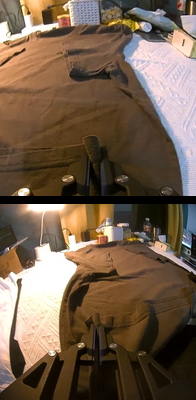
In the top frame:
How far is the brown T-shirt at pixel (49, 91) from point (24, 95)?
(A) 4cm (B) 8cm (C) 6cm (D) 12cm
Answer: A
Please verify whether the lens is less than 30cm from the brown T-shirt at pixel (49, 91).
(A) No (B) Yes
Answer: B
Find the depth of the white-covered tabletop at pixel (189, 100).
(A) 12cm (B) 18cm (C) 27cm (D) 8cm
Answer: B
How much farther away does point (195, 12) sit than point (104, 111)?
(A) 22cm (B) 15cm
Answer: B
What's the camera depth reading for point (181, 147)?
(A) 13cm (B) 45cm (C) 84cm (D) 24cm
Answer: A
